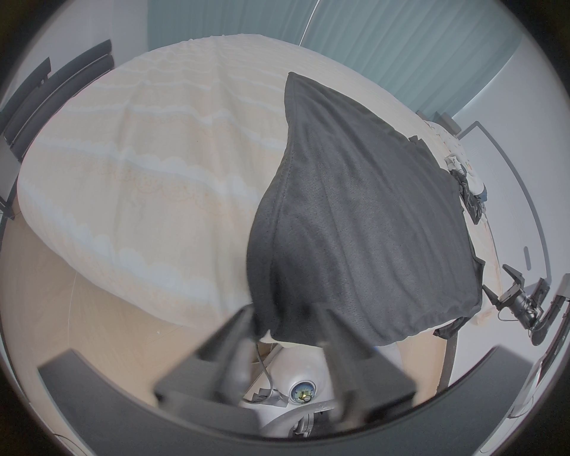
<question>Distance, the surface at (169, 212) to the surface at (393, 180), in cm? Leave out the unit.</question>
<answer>26.8</answer>
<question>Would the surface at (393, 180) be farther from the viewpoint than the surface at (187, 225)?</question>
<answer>yes</answer>
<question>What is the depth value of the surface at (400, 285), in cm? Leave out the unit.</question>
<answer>13.0</answer>
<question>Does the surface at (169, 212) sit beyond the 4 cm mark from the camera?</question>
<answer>yes</answer>
